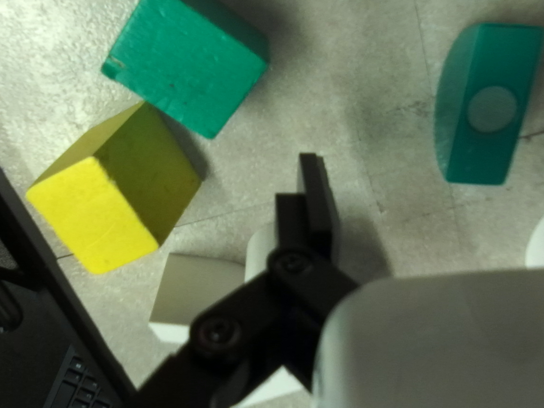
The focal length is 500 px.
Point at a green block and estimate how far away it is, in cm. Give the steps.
Pixel: (188, 57)
Endpoints: (130, 16), (244, 96)
Apparent span = sqrt((244 - 130)^2 + (96 - 16)^2) = 139 px
Physical span ≈ 4.0 cm
Distance = focal length * physical span / apparent span = 500 * 4.0 / 139 = 14.4 cm
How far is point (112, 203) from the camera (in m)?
0.162
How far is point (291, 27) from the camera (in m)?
0.171
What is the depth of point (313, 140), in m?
0.190
